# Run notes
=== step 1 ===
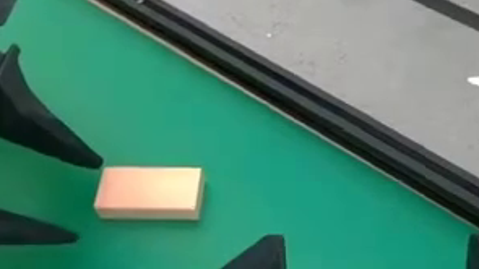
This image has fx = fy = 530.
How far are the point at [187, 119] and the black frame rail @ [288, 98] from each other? 2.8 inches.
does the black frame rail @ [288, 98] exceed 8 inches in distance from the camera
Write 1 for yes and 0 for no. 1
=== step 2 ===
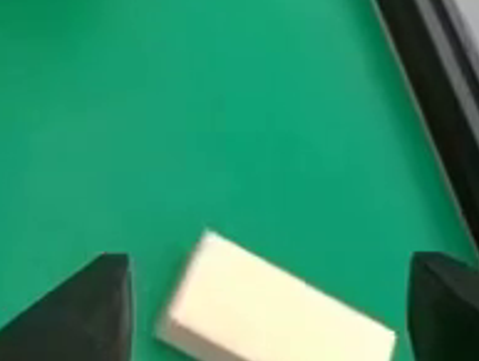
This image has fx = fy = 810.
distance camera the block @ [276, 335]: 8.5 inches.
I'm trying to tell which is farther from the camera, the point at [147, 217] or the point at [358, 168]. The point at [358, 168].
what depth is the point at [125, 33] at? 10.5 inches.
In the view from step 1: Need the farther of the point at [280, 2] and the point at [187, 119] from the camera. The point at [280, 2].
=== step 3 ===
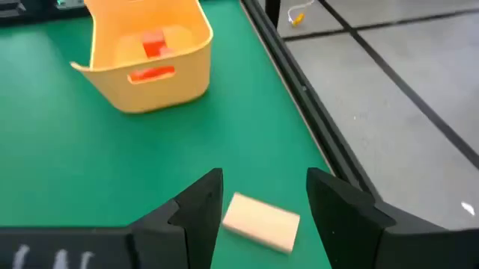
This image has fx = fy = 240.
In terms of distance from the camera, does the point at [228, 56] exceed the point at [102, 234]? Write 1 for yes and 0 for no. 1
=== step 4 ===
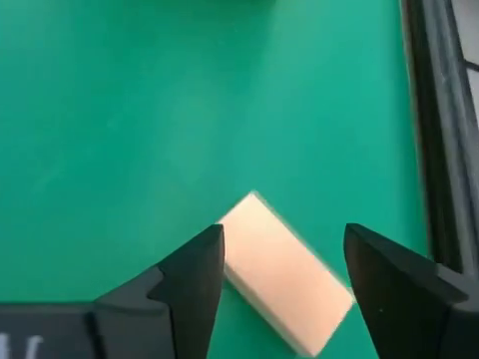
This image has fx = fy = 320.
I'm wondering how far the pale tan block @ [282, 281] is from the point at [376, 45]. 7.2 inches.
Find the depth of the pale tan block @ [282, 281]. 5.2 inches.
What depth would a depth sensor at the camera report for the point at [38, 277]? 4.7 inches.
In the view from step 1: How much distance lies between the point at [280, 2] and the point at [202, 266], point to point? 59.8 inches.
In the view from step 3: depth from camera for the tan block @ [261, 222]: 8.0 inches.
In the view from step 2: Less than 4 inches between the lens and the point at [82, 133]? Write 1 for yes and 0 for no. 0
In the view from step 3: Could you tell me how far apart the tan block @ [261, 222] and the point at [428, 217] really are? 47.6 inches.
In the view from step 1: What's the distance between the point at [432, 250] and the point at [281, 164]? 4.3 inches.
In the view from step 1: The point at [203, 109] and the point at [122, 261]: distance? 4.7 inches.
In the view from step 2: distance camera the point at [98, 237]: 8.9 inches.
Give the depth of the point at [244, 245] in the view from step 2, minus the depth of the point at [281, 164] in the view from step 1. -4.0 inches.
